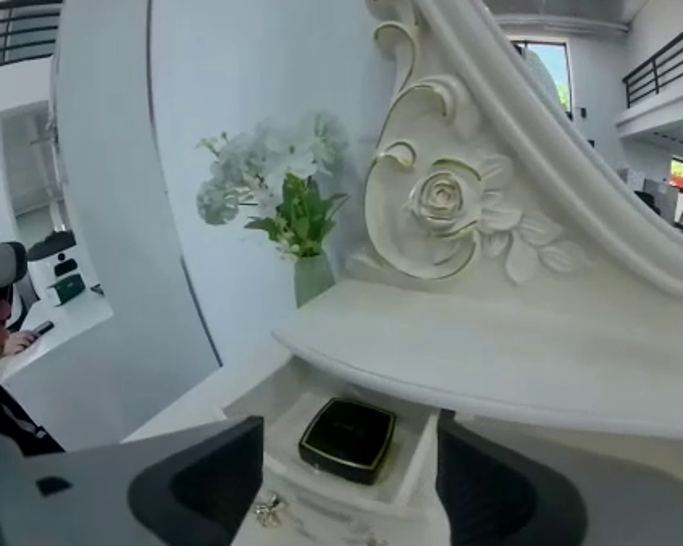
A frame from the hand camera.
what is distance of the spot at column 499, row 320 to the camera
(in cm) Leave out the unit.
19.2
Work out whether the spot at column 268, row 385 or the spot at column 207, row 415 is the more distant one.
spot at column 207, row 415
Is the spot at column 317, row 380 or the spot at column 191, row 289 the nearer one?
spot at column 317, row 380
Of the spot at column 398, row 123 and the spot at column 352, row 359, which lies nearer to the camera?
spot at column 352, row 359
